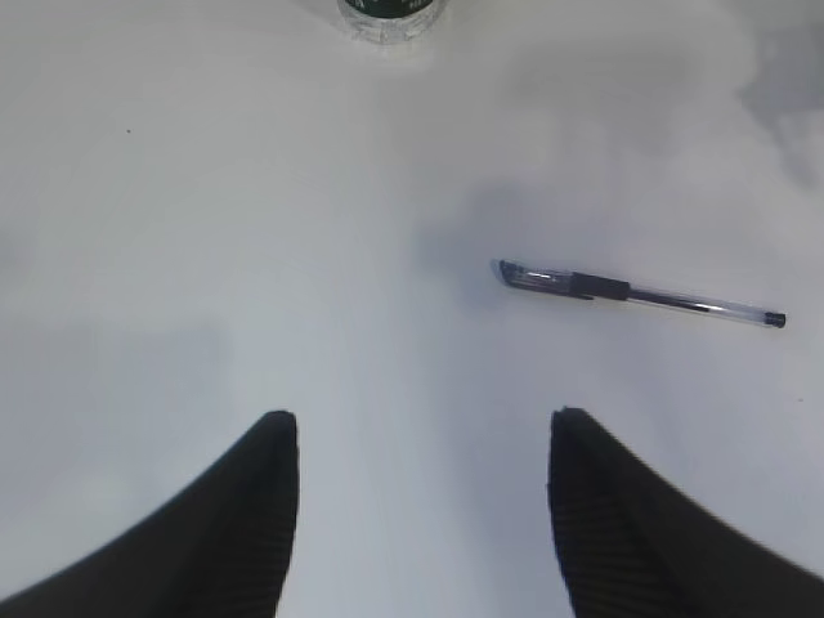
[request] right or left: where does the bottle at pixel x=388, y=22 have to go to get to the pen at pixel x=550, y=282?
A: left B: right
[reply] B
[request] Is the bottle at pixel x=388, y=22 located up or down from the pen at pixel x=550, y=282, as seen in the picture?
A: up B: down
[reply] A
